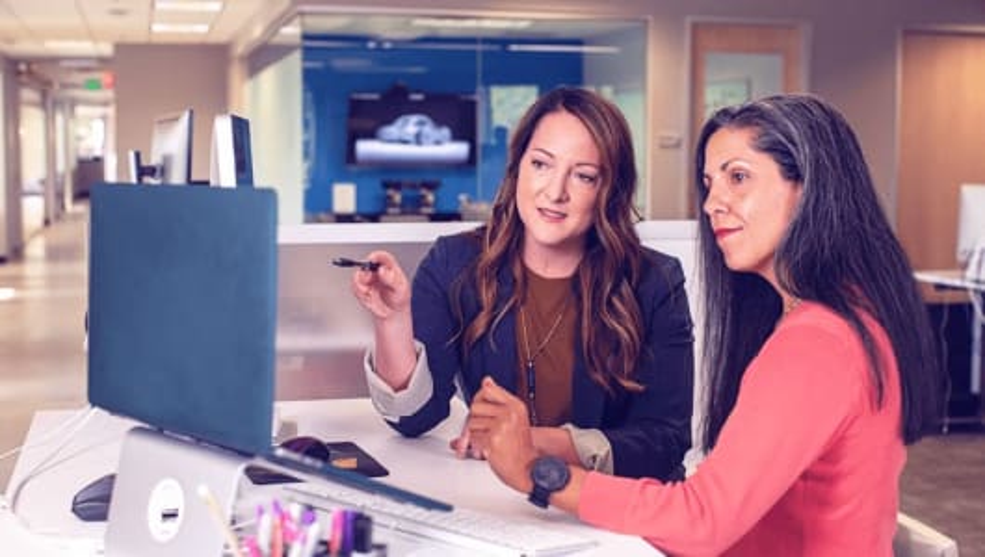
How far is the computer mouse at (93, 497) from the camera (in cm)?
175.9
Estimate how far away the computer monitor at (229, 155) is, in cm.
215.2
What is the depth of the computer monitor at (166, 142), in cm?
272.0
